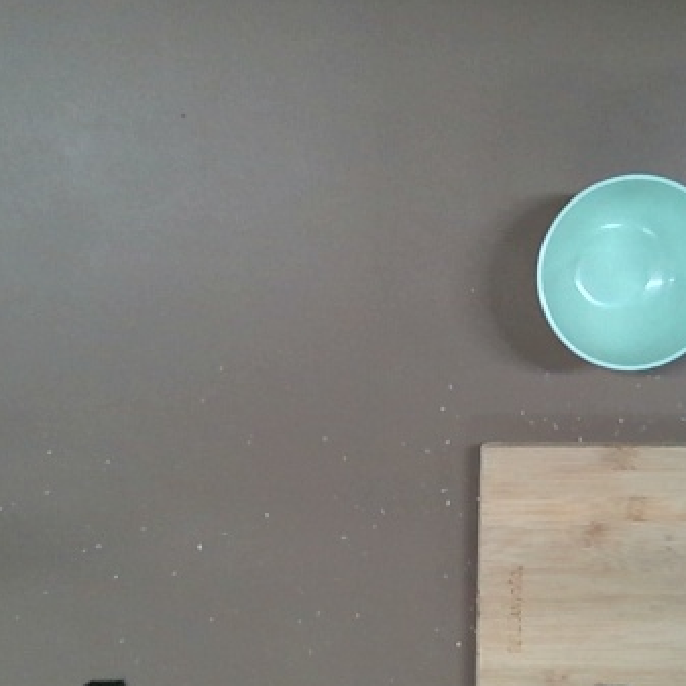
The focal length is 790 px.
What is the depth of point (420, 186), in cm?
52.4
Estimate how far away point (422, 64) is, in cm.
50.9
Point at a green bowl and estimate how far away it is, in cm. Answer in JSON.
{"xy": [634, 263], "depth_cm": 51.8}
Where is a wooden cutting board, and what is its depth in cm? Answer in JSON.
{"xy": [640, 566], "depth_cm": 55.9}
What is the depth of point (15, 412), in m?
0.55
